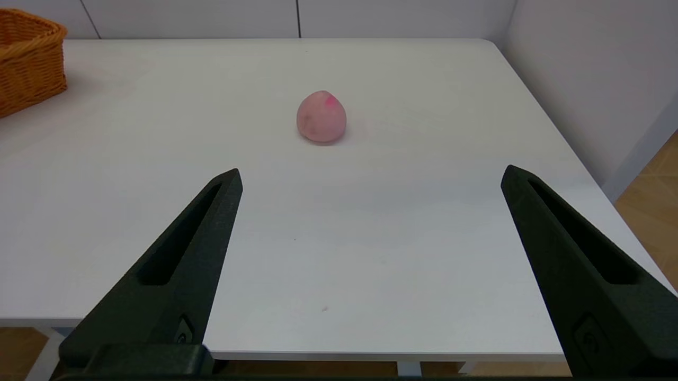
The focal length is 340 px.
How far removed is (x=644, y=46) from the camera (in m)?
0.34

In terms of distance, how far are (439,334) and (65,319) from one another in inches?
10.93

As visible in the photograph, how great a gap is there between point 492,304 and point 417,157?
18.2cm

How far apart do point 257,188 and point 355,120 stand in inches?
6.55

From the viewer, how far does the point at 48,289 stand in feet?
0.89

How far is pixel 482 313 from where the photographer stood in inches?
10.07

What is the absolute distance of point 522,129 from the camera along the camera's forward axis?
432 millimetres

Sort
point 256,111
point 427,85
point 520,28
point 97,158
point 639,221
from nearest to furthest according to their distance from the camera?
point 97,158, point 256,111, point 427,85, point 520,28, point 639,221

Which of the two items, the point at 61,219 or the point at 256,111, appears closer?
the point at 61,219

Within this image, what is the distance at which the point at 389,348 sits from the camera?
23.7 centimetres

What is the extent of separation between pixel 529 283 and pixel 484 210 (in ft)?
0.27

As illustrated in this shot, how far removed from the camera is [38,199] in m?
0.34

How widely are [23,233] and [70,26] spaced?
0.53 metres

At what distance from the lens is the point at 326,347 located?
9.36 inches

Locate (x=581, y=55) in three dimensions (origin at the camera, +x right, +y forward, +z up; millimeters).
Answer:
(305, 427, 172)

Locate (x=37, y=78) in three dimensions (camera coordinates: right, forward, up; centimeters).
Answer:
(-41.7, 47.0, 15.7)

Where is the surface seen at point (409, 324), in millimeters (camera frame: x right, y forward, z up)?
(51, 249, -97)

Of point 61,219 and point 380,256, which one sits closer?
point 380,256

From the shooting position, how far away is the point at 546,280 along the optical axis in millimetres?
95

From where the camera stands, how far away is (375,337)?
0.24 meters

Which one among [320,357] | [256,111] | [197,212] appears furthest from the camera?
[256,111]

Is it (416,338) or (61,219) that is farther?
(61,219)

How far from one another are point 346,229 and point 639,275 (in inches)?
9.66
